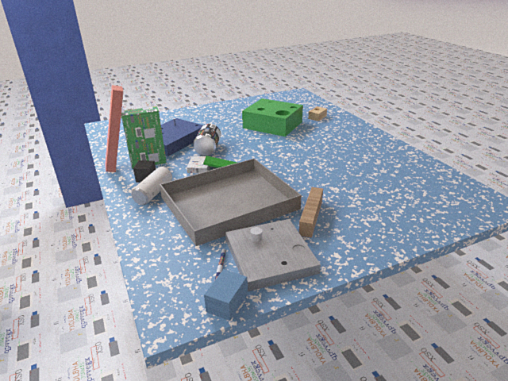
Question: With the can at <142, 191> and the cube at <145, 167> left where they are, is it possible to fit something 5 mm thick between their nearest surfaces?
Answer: yes

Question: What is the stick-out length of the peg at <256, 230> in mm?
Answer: 21

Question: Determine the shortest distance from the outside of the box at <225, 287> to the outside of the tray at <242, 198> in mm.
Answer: 149

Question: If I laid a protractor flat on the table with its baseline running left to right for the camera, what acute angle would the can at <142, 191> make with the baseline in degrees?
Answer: 70

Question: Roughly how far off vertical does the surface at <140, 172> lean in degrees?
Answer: 1

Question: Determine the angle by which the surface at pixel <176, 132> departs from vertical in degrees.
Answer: 90

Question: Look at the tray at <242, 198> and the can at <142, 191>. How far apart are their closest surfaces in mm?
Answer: 7

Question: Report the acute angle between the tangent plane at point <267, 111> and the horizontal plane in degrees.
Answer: 3

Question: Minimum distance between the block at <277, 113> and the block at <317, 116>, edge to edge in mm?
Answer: 40

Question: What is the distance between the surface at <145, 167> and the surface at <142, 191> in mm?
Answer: 133

